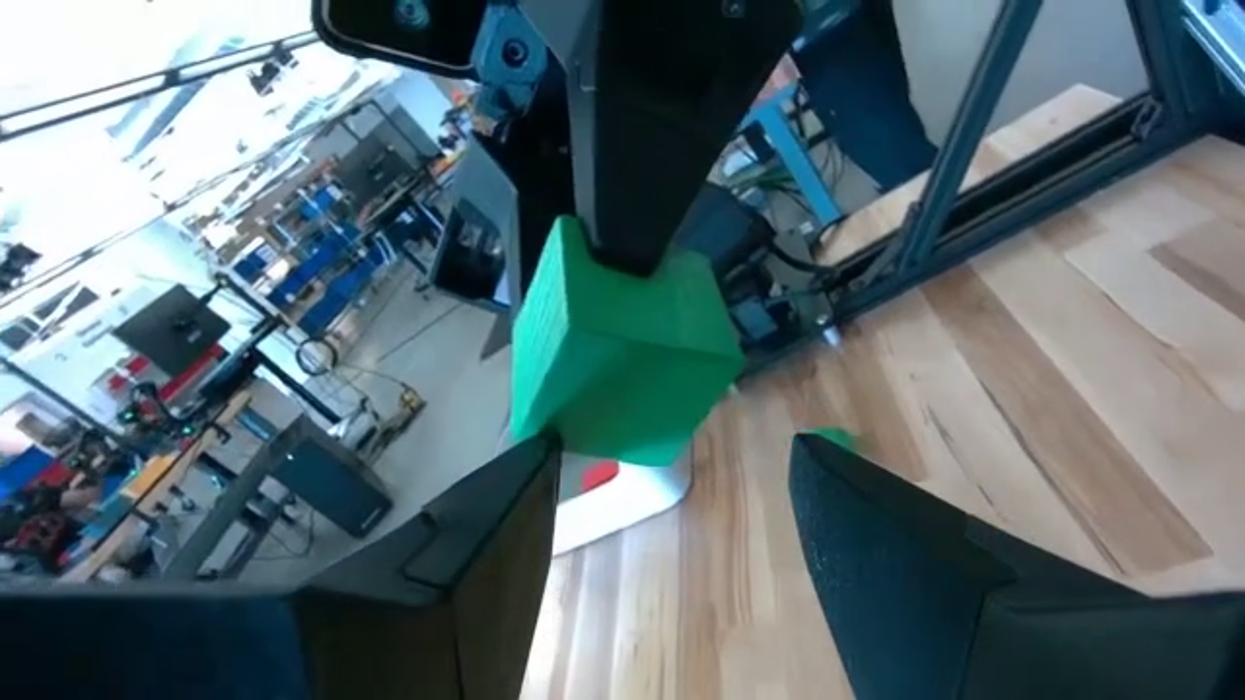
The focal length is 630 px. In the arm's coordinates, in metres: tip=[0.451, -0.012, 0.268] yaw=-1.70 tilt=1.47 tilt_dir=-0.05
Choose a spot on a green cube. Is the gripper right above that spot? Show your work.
Green cube: at (623, 360)
Where the gripper would land: (684, 465)
Offset right in the picture ~ 0.006 m (measured in the arm's xy plane; from this camera angle, the point appears left of the landing spot)
Offset up in the picture ~ -0.004 m
Picture right, in the arm's axes = (cos(yaw), sin(yaw)) = (cos(-1.70), sin(-1.70)) = (-0.129, -0.992)
Picture up, in the arm's axes = (-sin(yaw), cos(yaw)) = (0.992, -0.129)
Move = offset right * picture right + offset up * picture up = 0.006 * (-0.129, -0.992) + (-0.004) * (0.992, -0.129) = (-0.005, -0.005) m
New position = tip + move = (0.451, -0.012) + (-0.005, -0.005) = (0.446, -0.017) m
Length of the move = sqrt((-0.005)**2 + (-0.005)**2) = 0.007 m
Lined up (within 0.02 m)? 0.007 < 0.02, so yes
